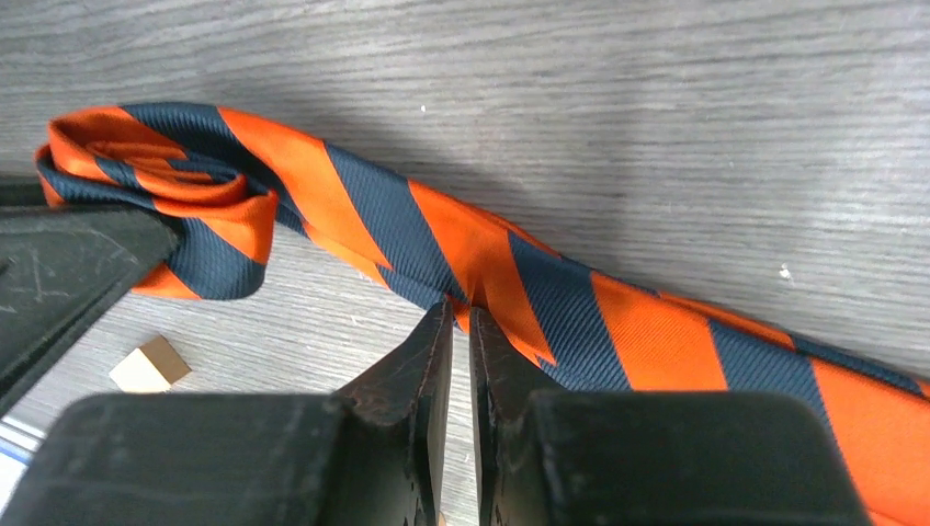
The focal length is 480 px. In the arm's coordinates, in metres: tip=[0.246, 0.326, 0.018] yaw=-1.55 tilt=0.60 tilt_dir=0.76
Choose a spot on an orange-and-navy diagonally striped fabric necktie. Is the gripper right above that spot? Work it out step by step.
Orange-and-navy diagonally striped fabric necktie: pixel (211, 164)
Where the gripper would land: (466, 308)
Error right in the picture ~ -0.065 m
Error up in the picture ~ 0.047 m
Picture right, in the arm's axes = (cos(yaw), sin(yaw)) = (cos(-1.55), sin(-1.55)) = (0.021, -1.000)
Picture up, in the arm's axes = (-sin(yaw), cos(yaw)) = (1.000, 0.021)
Move = error right * picture right + error up * picture up = -0.065 * (0.021, -1.000) + 0.047 * (1.000, 0.021) = (0.046, 0.066) m
Goal = tip + move = (0.246, 0.326) + (0.046, 0.066) = (0.292, 0.392) m
Distance to move = sqrt(0.046**2 + 0.066**2) = 0.080 m
Lined up (within 0.02 m)? 0.080 >= 0.02, so no
